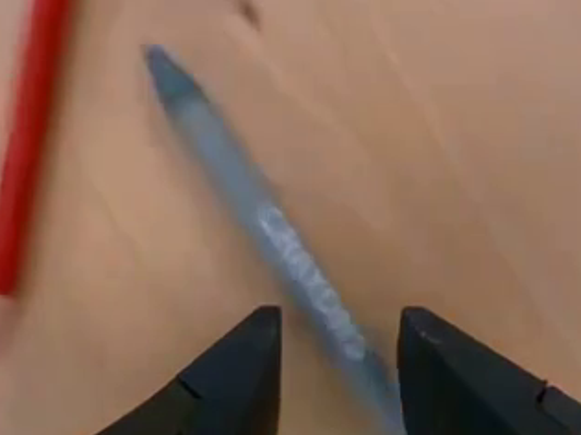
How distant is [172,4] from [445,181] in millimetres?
63

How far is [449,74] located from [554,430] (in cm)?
7.4

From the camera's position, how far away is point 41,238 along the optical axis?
0.115 meters

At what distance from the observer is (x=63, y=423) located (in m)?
0.115

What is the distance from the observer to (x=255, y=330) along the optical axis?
0.091m

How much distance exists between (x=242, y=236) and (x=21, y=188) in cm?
4.3

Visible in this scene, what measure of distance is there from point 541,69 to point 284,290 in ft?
0.214

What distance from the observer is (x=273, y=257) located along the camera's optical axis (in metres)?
0.113

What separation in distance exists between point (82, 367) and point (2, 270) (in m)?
0.024

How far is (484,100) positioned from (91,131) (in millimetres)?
76

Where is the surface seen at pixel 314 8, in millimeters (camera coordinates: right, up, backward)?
(5, 40, -116)

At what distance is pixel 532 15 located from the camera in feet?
0.380

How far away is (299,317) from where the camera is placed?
0.115 m

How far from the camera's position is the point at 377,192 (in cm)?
11.5

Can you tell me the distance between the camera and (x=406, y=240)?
11.5 cm

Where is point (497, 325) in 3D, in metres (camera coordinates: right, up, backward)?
(0.040, -0.021, -0.114)

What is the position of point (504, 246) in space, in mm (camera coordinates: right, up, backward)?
(41, -6, -115)

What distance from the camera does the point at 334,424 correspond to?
0.375ft
